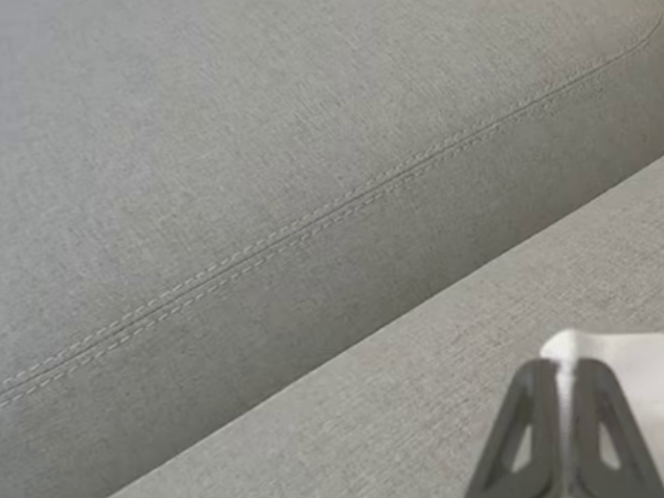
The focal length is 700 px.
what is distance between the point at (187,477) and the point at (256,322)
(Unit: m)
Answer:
0.13 m
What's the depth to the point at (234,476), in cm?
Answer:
26 cm
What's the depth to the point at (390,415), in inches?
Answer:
10 in
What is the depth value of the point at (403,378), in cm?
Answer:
26 cm
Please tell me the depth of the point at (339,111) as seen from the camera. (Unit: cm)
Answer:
42 cm
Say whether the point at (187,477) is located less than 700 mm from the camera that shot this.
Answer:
Yes
